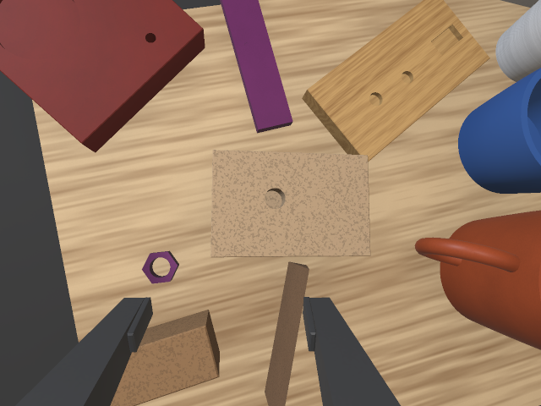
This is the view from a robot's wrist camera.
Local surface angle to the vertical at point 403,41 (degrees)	90
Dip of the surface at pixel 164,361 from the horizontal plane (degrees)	0
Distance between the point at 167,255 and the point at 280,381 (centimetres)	10
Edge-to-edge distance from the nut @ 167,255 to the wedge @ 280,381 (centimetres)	7
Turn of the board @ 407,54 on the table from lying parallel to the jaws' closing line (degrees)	40
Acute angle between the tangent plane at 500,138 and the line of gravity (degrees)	3
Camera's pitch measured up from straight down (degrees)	10
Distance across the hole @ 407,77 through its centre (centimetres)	1
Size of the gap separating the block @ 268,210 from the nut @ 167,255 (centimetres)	2
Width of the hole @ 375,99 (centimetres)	1
